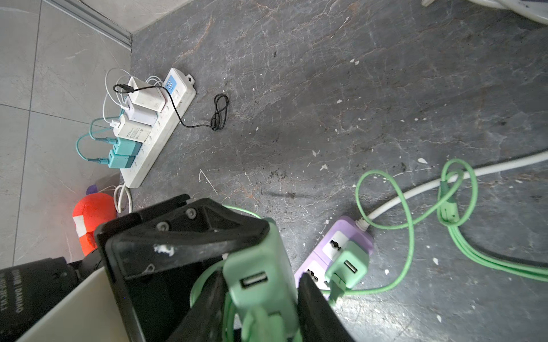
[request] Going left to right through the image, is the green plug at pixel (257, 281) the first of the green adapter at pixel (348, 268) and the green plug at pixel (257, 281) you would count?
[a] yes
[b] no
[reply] [a] yes
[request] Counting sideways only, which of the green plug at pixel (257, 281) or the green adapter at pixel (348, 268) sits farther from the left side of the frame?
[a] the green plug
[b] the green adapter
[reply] [b] the green adapter
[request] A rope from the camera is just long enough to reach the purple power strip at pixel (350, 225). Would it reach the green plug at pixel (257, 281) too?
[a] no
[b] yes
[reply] [b] yes
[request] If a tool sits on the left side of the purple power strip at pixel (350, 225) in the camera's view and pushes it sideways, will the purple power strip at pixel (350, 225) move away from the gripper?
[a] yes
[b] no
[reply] [a] yes
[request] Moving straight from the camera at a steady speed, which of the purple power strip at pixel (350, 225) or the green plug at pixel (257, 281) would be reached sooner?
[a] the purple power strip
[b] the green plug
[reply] [b] the green plug
